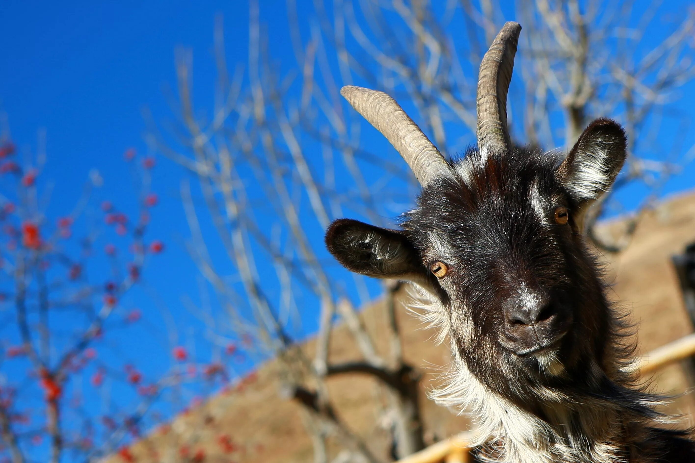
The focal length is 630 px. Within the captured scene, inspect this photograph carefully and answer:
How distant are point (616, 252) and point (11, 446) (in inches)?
251

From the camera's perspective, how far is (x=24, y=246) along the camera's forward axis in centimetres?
661

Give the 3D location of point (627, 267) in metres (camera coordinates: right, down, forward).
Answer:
(11.51, 1.49, 25.86)

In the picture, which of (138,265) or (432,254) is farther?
(138,265)

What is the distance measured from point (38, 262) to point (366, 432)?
42.2ft

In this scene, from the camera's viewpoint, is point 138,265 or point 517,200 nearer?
point 517,200

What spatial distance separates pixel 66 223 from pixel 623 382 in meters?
6.07

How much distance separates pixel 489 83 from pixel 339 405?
20212 mm

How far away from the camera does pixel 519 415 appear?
8.51ft

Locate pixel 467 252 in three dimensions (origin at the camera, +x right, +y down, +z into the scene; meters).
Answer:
(0.49, 0.09, 2.58)

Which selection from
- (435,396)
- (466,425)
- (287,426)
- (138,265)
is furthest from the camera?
(287,426)

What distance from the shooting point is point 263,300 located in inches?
303

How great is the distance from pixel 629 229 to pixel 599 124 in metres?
5.16

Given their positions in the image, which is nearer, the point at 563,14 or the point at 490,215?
the point at 490,215

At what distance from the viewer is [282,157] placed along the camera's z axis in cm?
809

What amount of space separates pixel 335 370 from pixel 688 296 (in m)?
4.14

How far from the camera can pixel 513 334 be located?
2.33 meters

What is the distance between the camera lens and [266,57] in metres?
8.27

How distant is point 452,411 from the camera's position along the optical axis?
3.11 meters

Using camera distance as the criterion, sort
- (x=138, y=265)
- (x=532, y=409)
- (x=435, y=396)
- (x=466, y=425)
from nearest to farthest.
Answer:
(x=532, y=409) → (x=435, y=396) → (x=138, y=265) → (x=466, y=425)

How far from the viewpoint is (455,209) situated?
105 inches

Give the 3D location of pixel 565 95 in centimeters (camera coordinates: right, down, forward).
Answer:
(231, -143, 664)

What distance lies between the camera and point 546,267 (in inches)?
94.4
